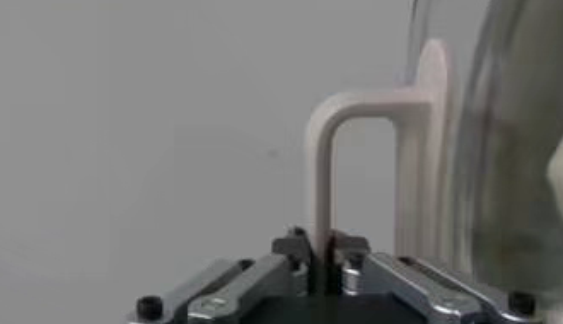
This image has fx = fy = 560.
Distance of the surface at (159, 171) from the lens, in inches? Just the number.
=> 20.8
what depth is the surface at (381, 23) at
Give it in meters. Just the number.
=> 0.501
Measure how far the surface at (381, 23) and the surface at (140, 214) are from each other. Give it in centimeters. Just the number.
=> 28.6
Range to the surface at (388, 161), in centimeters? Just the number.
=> 53.3
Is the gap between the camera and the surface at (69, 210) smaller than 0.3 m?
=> no
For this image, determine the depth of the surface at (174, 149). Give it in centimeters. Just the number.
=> 52.3
